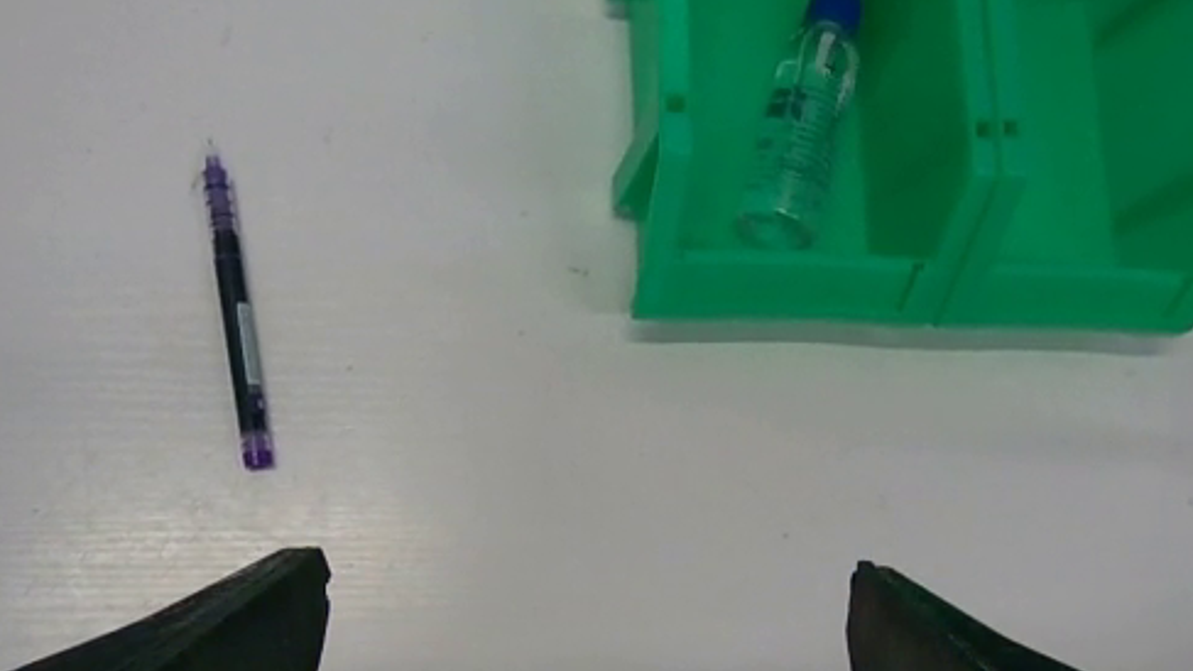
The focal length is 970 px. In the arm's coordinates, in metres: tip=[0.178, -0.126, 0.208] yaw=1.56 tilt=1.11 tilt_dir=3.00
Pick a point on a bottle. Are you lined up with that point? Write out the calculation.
Bottle: pixel (819, 72)
Spot straight below the gripper: (462, 634)
Offset right in the image ≈ 0.128 m
Offset up in the image ≈ 0.221 m
Image right, in the arm's axes = (cos(yaw), sin(yaw)) = (cos(1.56), sin(1.56)) = (0.011, 1.000)
Image up, in the arm's axes = (-sin(yaw), cos(yaw)) = (-1.000, 0.011)
Move = offset right × image right + offset up × image up = 0.128 × (0.011, 1.000) + 0.221 × (-1.000, 0.011) = (-0.220, 0.130) m
New position = tip + move = (0.178, -0.126) + (-0.220, 0.130) = (-0.042, 0.004) m
Length of the move = √((-0.220)² + 0.130²) = 0.256 m
Lined up (within 0.02 m)? 0.256 ≥ 0.02, so no
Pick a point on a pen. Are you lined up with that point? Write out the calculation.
Pen: pixel (258, 451)
Spot straight below the gripper: (462, 634)
Offset right in the image ≈ -0.073 m
Offset up in the image ≈ 0.060 m
Image right, in the arm's axes = (cos(yaw), sin(yaw)) = (cos(1.56), sin(1.56)) = (0.011, 1.000)
Image up, in the arm's axes = (-sin(yaw), cos(yaw)) = (-1.000, 0.011)
Move = offset right × image right + offset up × image up = -0.073 × (0.011, 1.000) + 0.060 × (-1.000, 0.011) = (-0.061, -0.072) m
New position = tip + move = (0.178, -0.126) + (-0.061, -0.072) = (0.117, -0.198) m
Length of the move = √((-0.061)² + (-0.072)²) = 0.094 m
Lined up (within 0.02 m)? 0.094 ≥ 0.02, so no
